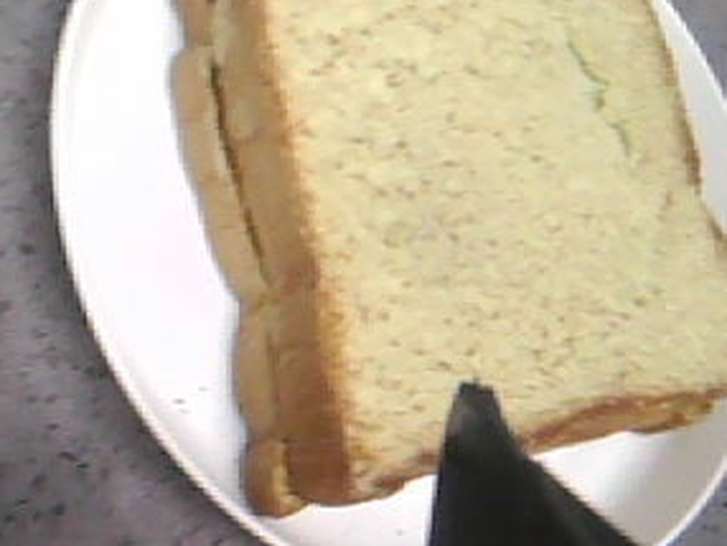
From the viewpoint of this photo, the surface at (468, 229) is 24.7 centimetres away.
The surface at (255, 222) has a depth from the camera of 24.1 centimetres.
Seen from the camera, the surface at (16, 537) lies at a depth of 22.7 centimetres.
From the lens, the surface at (296, 471) is about 23.5 centimetres away.
From the lens, the surface at (174, 168) is about 26.0 centimetres away.
The surface at (496, 41) is at a depth of 26.2 centimetres.
